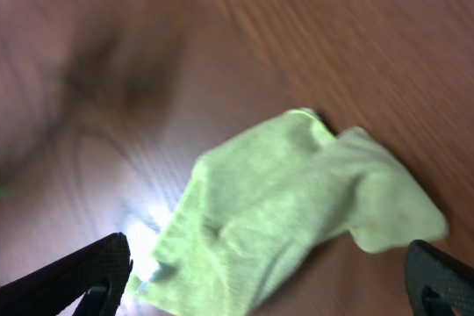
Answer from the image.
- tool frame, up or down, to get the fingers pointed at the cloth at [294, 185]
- down
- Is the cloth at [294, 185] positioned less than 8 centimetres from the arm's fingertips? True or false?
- false
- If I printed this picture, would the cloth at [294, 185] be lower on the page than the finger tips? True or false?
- false
